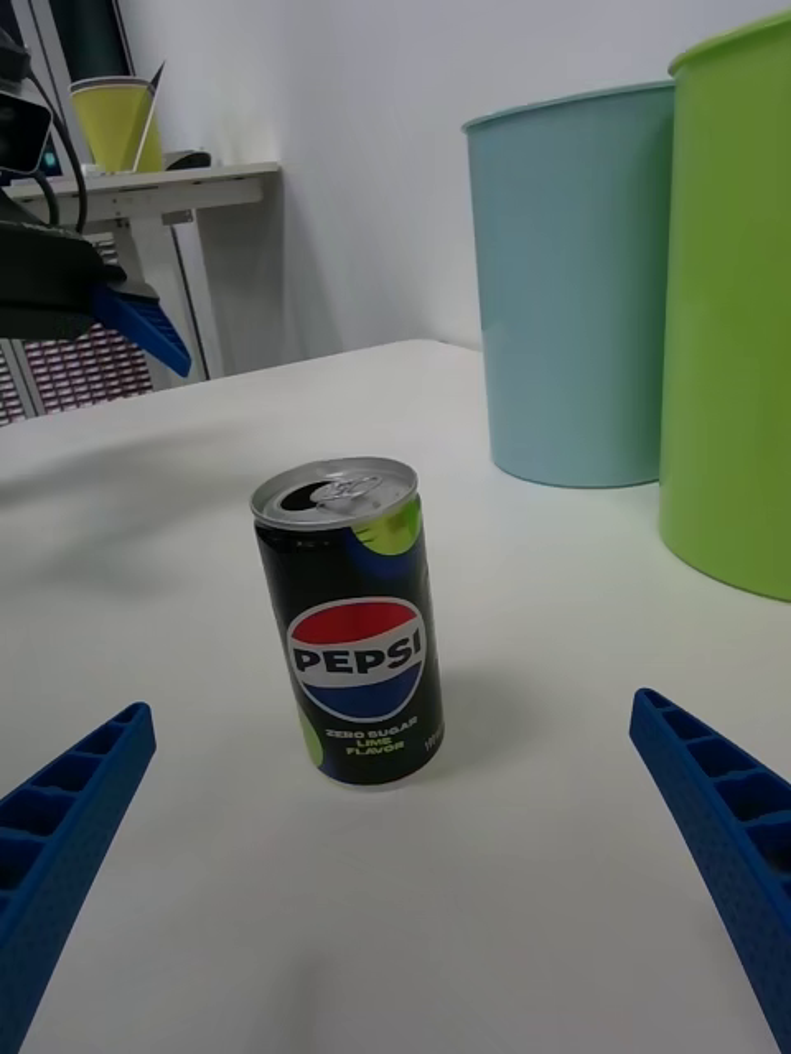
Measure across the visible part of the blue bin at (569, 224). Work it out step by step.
Actual size ≈ 21.6 cm
Edges: (568, 99), (600, 486)
Size in pixels = √((600 − 568)² + (486 − 99)²) = 388 px
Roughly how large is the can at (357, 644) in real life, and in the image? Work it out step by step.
Actual size ≈ 11.0 cm
Edges: (329, 461), (379, 783)
Size in pixels = √((379 − 329)² + (783 − 461)²) = 326 px
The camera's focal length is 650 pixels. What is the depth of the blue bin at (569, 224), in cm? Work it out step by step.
Depth = focal length × actual size / size in pixels = 650 × 21.6 / 388 = 36.2 cm
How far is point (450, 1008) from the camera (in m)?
0.16
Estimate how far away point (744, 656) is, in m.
0.26
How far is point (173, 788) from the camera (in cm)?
23.1
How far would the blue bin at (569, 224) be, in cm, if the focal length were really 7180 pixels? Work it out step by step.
Depth = focal length × actual size / size in pixels = 7180 × 21.6 / 388 = 399.7 cm
